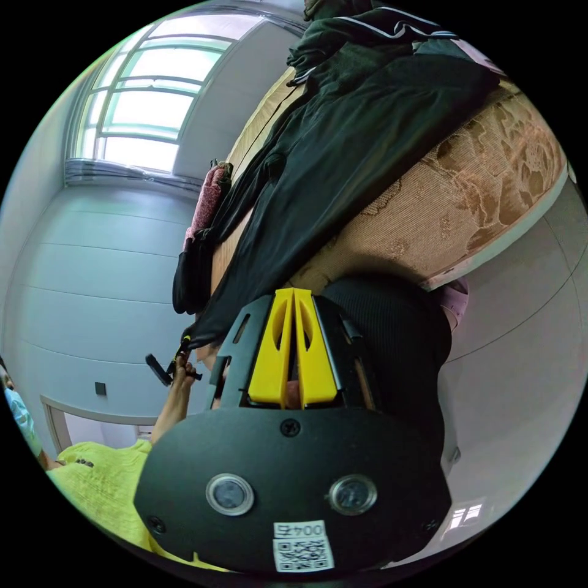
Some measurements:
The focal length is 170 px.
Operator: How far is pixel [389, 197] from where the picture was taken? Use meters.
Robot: 0.13 m
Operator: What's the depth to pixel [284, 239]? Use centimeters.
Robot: 23 cm
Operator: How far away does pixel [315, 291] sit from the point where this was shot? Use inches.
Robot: 9 in
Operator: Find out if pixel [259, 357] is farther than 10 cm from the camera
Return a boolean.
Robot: False
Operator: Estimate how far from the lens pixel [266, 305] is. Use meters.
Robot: 0.10 m
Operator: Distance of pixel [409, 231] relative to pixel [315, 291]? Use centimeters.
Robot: 14 cm
